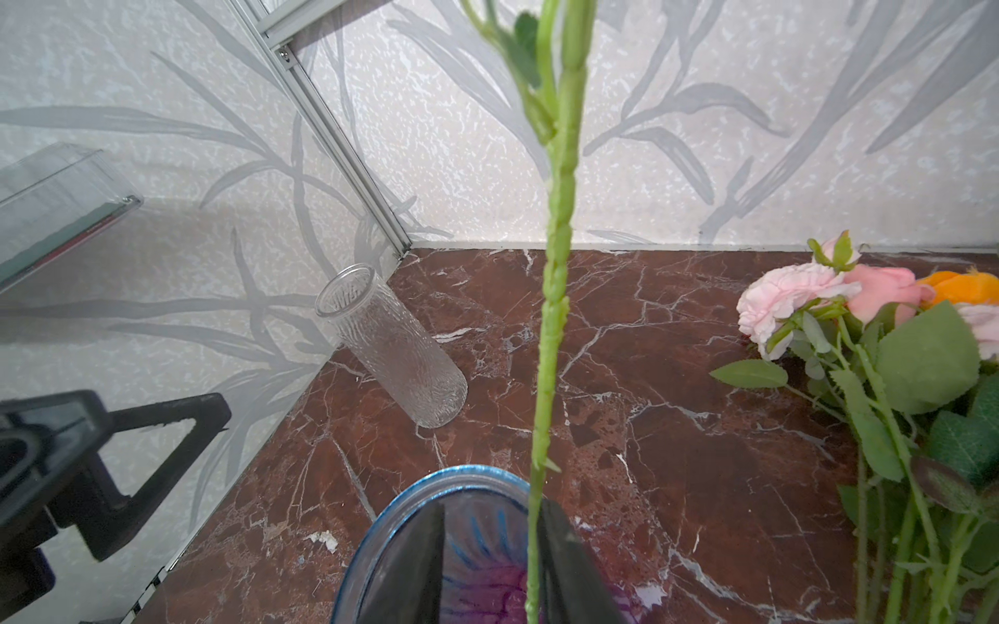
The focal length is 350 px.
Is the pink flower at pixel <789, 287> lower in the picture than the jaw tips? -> no
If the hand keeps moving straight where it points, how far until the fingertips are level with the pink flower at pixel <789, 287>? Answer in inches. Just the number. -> 7
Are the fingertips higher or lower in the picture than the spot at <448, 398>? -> lower
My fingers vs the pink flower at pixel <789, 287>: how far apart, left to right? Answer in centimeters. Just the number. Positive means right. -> +24
